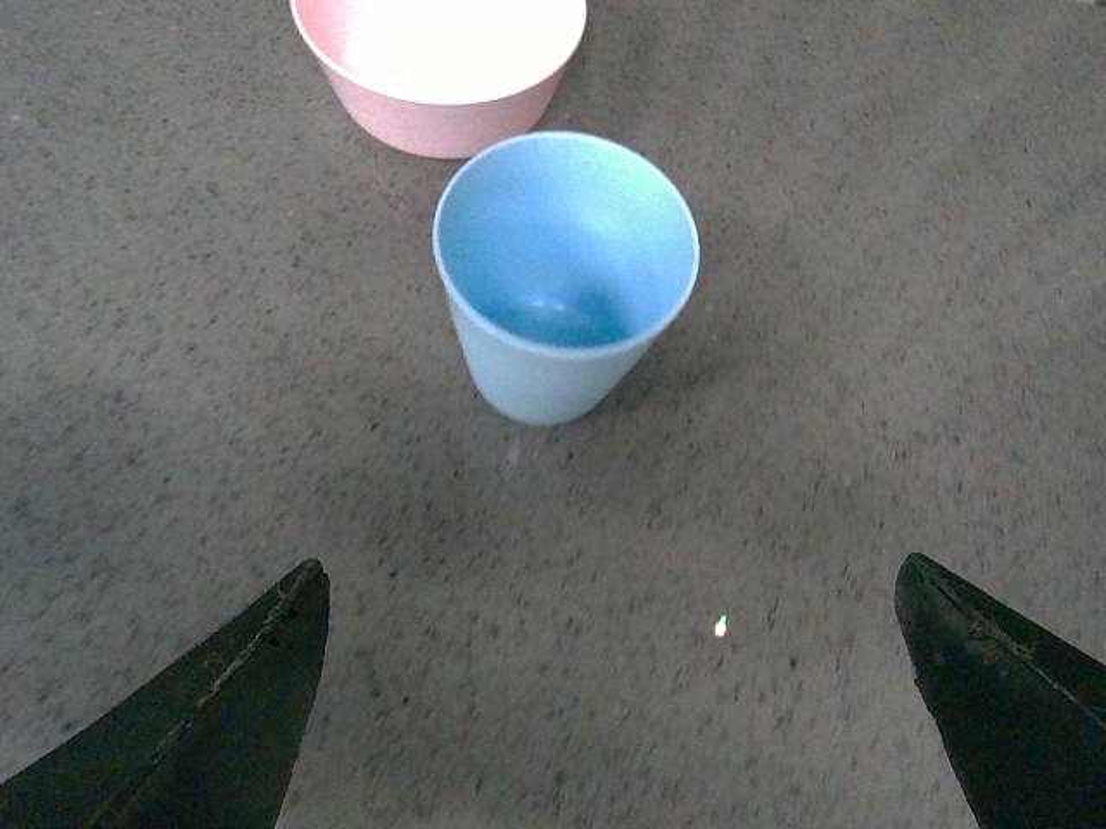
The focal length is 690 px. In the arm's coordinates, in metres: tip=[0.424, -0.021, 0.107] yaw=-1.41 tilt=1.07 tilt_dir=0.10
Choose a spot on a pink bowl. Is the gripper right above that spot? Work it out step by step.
Pink bowl: pixel (443, 78)
Where the gripper would land: (521, 714)
Error right in the picture ≈ -0.051 m
Error up in the picture ≈ 0.282 m
Picture right, in the arm's axes = (cos(yaw), sin(yaw)) = (cos(-1.41), sin(-1.41)) = (0.160, -0.987)
Picture up, in the arm's axes = (-sin(yaw), cos(yaw)) = (0.987, 0.160)
Move = error right × picture right + error up × picture up = -0.051 × (0.160, -0.987) + 0.282 × (0.987, 0.160) = (0.270, 0.095) m
Goal = tip + move = (0.424, -0.021) + (0.270, 0.095) = (0.694, 0.074) m
Length of the move = √(0.270² + 0.095²) = 0.286 m
Lined up (within 0.02 m)? 0.286 ≥ 0.02, so no
